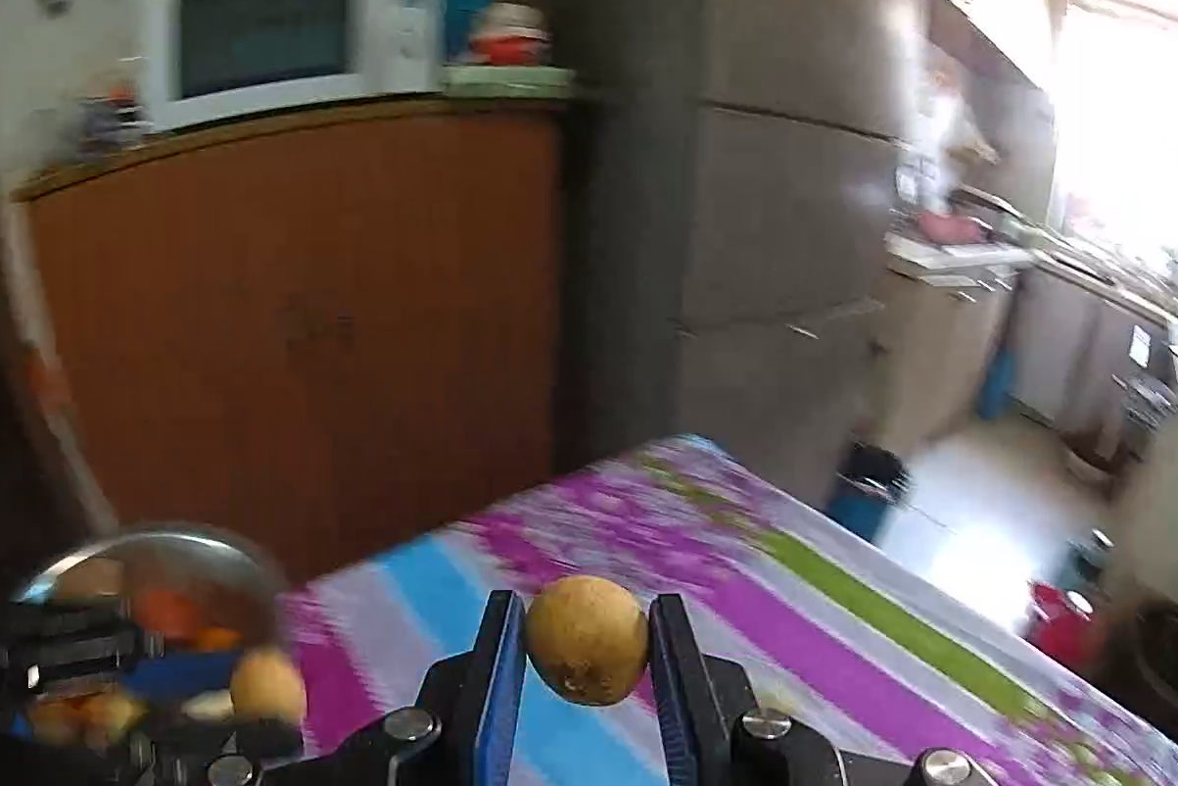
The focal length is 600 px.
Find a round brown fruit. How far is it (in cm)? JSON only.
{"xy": [586, 630], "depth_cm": 11.1}
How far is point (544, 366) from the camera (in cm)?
109.1
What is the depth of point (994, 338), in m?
2.128
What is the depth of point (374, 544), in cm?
104.2
